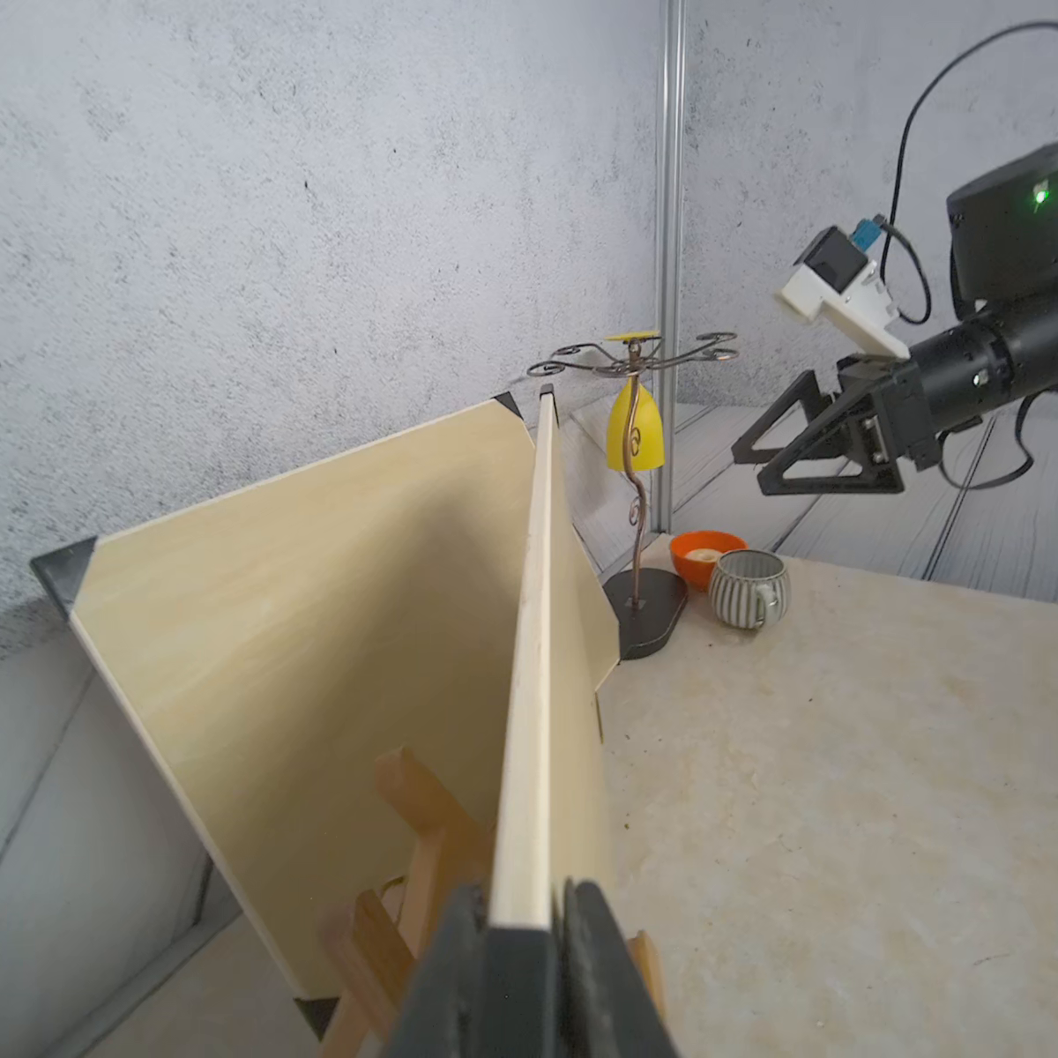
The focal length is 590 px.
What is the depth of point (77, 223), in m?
0.352
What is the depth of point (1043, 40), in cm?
67.4
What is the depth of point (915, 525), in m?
0.856
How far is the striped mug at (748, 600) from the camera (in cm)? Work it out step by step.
Actual span ≈ 9.5 cm
Opposite edges: (748, 549), (748, 629)
Apparent span = 629 - 549 = 80 px
Depth = focal length · actual span / apparent span = 590 · 9.5 / 80 = 70.1 cm
